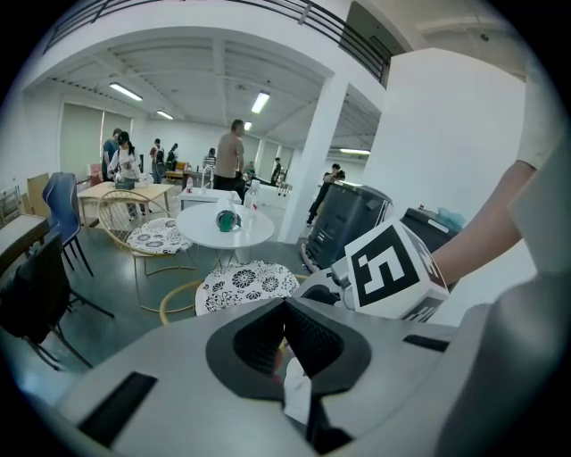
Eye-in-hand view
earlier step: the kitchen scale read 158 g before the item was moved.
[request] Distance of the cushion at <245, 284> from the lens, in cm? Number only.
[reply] 55.1
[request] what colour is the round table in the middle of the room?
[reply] white
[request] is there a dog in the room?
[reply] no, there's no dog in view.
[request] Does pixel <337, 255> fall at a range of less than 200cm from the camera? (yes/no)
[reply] Yes
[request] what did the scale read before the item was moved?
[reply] 158 g
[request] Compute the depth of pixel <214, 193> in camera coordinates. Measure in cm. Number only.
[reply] 149.7
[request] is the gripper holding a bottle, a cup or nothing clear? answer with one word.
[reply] nothing
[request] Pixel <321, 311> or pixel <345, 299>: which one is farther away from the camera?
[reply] pixel <345, 299>
